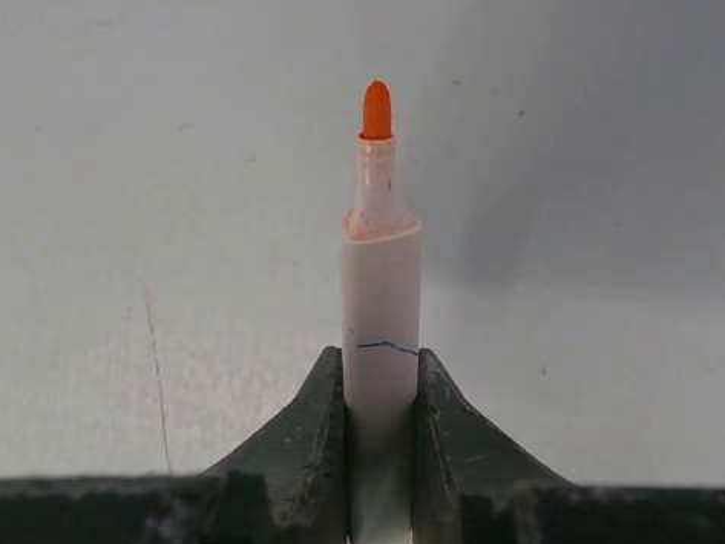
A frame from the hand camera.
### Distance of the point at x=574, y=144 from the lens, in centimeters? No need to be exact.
15 cm

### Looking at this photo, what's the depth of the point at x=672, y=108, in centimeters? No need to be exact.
14 cm

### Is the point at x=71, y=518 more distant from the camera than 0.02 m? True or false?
True

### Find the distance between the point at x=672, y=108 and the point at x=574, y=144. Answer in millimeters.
21 mm

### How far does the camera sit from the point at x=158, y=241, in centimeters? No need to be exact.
18 cm

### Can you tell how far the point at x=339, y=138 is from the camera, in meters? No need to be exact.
0.16 m

